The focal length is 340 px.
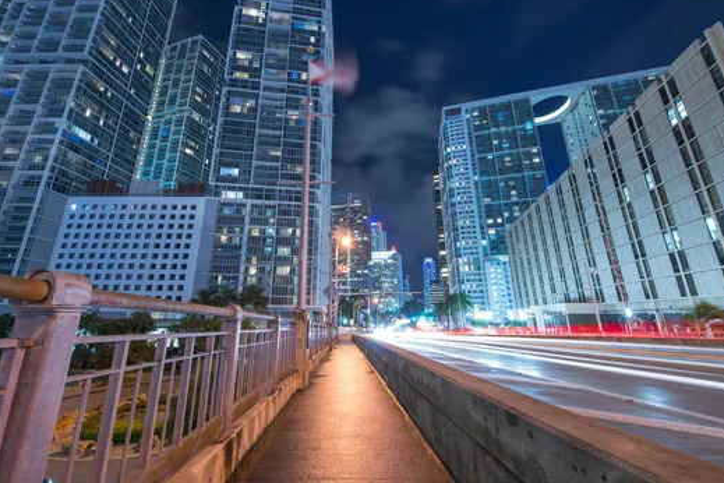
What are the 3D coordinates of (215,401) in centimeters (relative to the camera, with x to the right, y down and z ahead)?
(-178, 194, 400)

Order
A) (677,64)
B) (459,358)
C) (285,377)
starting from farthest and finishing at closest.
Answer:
(677,64)
(459,358)
(285,377)

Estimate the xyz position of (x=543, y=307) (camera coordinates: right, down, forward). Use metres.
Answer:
(30.15, 11.24, 58.16)

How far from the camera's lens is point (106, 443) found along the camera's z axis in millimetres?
2286

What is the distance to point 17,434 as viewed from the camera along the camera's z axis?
5.44 feet

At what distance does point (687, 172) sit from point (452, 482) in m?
46.6

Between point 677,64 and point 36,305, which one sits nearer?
point 36,305

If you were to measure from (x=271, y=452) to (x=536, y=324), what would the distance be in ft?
222

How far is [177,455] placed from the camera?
3.06m

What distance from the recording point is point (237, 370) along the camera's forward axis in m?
4.75

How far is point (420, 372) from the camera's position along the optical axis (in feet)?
17.6

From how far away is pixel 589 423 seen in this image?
2313 millimetres

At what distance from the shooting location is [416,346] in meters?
21.6

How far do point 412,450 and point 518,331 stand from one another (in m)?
53.5

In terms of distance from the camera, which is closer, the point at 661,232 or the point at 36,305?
the point at 36,305

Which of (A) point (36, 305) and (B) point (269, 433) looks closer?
(A) point (36, 305)

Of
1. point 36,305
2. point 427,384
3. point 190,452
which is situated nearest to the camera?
point 36,305

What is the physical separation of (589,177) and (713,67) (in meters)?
18.3

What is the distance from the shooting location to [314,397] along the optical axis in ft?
26.0

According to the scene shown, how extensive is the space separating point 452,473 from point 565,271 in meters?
62.3

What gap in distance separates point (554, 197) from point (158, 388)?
66.5 meters

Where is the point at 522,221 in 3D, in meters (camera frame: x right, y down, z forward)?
(32.97, -3.99, 72.17)

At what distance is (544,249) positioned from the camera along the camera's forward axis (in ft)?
208
